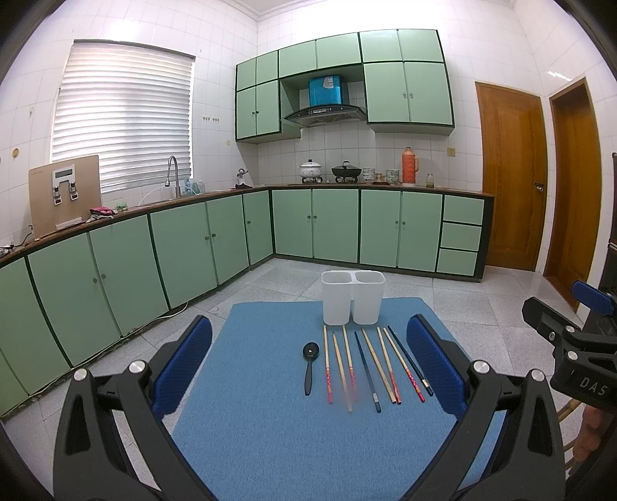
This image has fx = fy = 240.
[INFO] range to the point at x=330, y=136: 2457 millimeters
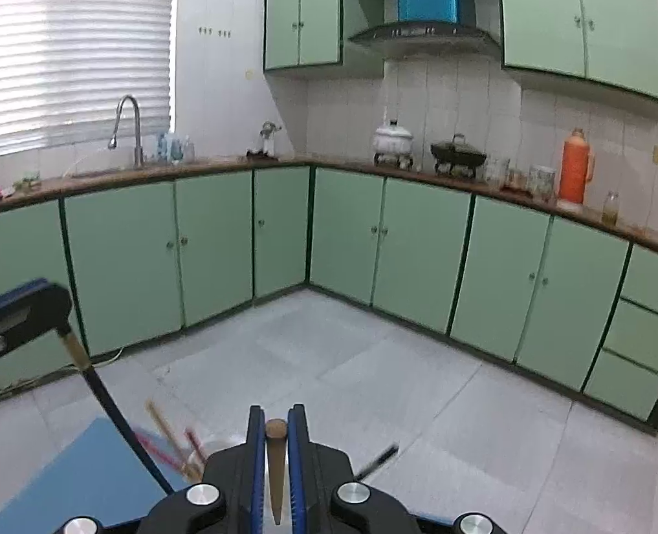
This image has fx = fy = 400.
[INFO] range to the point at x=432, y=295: 1898 millimeters
